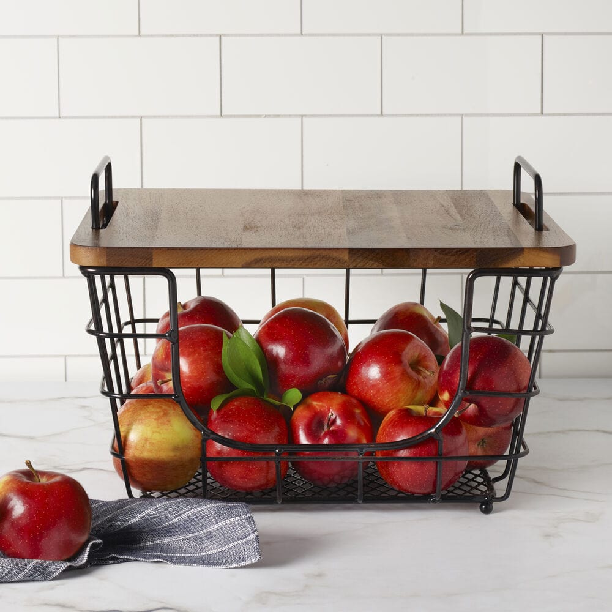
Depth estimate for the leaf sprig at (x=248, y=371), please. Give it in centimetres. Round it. 105 cm
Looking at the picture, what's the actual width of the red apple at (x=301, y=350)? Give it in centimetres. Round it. 8 cm
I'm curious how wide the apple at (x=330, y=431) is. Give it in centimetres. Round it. 8 cm
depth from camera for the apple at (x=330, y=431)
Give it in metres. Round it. 1.05 m
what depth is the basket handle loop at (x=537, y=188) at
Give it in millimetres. 1055 mm
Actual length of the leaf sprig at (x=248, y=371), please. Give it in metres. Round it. 0.08 m
